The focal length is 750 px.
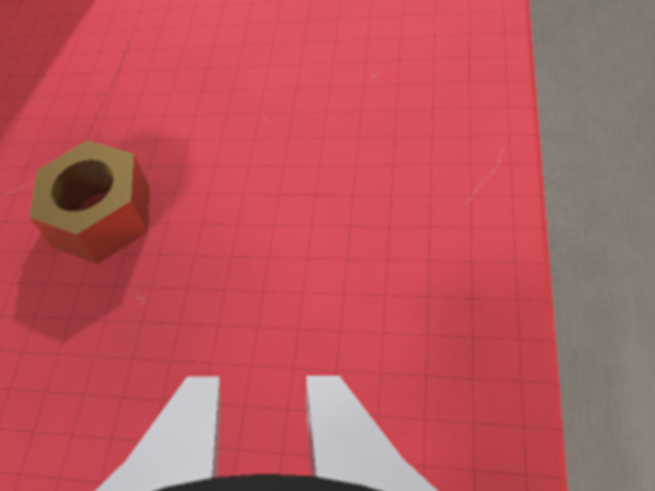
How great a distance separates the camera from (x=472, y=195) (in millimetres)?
272

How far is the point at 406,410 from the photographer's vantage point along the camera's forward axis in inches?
9.11

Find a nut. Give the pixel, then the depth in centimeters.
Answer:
(84, 183), 28.6 centimeters

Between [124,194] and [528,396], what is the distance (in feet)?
0.492

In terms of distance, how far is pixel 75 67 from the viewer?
0.338 m

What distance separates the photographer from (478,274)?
0.834ft

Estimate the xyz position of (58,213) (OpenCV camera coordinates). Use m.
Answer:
(-0.097, -0.012, 0.263)

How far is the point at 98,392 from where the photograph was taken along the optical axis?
24.5 centimetres

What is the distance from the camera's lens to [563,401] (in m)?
1.101

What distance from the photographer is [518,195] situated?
26.9cm

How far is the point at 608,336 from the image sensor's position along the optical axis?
114.6 cm

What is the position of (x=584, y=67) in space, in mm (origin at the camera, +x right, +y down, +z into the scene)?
(475, -332, 1442)
